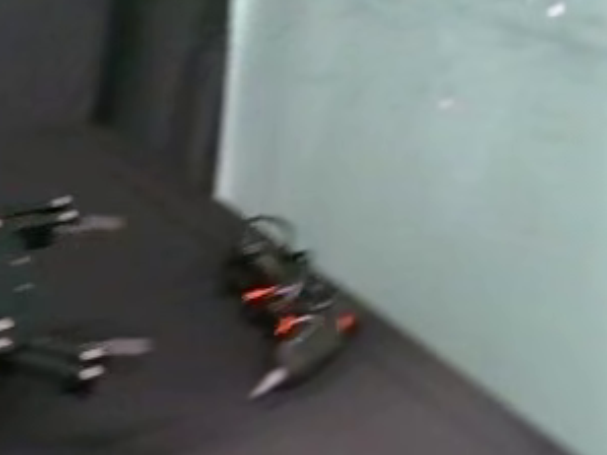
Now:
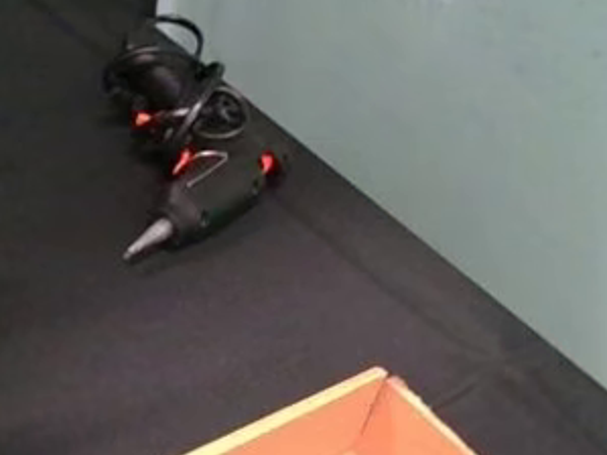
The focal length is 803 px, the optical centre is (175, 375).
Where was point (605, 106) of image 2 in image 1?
[604, 260]
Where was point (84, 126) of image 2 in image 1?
[203, 299]
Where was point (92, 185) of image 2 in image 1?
[217, 345]
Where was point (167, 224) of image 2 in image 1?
[283, 372]
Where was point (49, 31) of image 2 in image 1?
[164, 225]
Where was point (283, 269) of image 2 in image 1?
[365, 402]
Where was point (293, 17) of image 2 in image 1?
[337, 190]
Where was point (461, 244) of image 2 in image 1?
[495, 372]
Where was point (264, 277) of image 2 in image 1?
[353, 408]
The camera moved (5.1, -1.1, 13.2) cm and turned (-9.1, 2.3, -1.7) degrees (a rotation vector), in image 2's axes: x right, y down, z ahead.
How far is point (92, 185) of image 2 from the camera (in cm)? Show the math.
Match in image 1: (217, 345)
Lens distortion: small
Corrected for the turn = (217, 345) rotated by (9.1, -2.3, 1.7) degrees = (188, 216)
Disparity in x = 188 - 92 = 96 px
Pixels from centre = 188 - 175 = 13 px
Depth = (focal length * move right - pixels from centre * move ahead) / disparity = (803 * 5.1 - 13 * 13.2) / 96 = (4095.3 - 171.6) / 96 = 3923.7 / 96 = 40.9 cm
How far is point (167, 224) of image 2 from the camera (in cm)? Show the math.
Match in image 1: (283, 372)
Lens distortion: small
Corrected for the turn = (283, 372) rotated by (9.1, -2.3, 1.7) degrees = (253, 246)
Disparity in x = 253 - 167 = 86 px
Pixels from centre = 253 - 175 = 78 px
Depth = (focal length * move right - pixels from centre * move ahead) / disparity = (803 * 5.1 - 78 * 13.2) / 86 = (4095.3 - 1029.6) / 86 = 3065.7 / 86 = 35.6 cm
